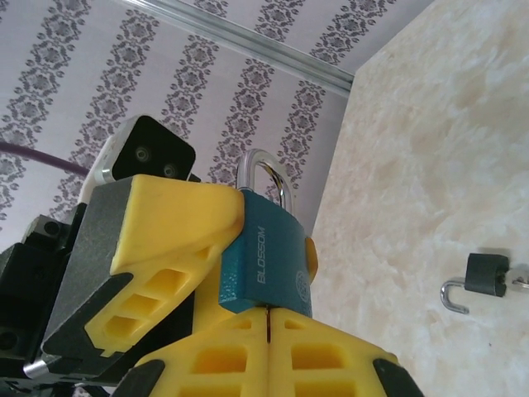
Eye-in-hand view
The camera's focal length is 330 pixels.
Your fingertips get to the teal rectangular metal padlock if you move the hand 0 mm left, 15 mm up and 6 mm forward.
